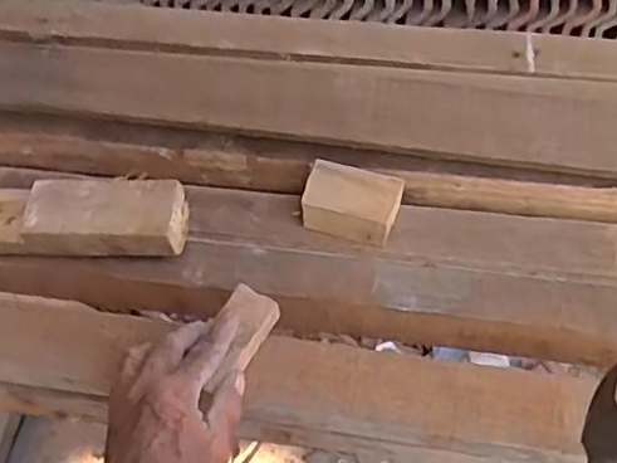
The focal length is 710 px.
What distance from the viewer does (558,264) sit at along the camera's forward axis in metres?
0.649

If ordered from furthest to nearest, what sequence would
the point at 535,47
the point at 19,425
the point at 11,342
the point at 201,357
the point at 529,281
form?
the point at 19,425 > the point at 535,47 > the point at 529,281 > the point at 11,342 > the point at 201,357

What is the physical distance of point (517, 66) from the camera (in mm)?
729

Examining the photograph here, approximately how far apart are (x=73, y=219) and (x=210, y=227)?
12.7 cm

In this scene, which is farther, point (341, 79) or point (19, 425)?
point (19, 425)

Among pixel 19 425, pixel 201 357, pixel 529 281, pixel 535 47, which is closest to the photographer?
pixel 201 357

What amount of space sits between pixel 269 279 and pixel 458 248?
17.6cm

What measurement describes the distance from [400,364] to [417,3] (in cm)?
113.9

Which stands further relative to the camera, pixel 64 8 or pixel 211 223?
pixel 64 8

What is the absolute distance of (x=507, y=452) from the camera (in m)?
0.524

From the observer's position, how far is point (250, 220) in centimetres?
67.4

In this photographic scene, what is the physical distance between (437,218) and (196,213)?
0.750 ft

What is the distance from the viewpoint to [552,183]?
669 mm

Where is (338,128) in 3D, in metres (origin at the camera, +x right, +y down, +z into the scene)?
(0.027, -0.092, 0.638)

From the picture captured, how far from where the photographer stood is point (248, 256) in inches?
25.80

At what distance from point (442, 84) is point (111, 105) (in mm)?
300

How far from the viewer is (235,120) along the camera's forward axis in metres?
0.647

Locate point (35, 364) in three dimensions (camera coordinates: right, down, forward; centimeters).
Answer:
(-21.8, 10.6, 55.8)

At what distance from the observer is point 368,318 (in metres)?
0.607

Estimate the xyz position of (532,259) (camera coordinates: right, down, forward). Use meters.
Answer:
(0.202, 0.026, 0.654)

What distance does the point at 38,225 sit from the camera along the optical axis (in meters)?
0.612

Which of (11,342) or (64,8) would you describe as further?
(64,8)

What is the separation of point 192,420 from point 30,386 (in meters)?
0.192
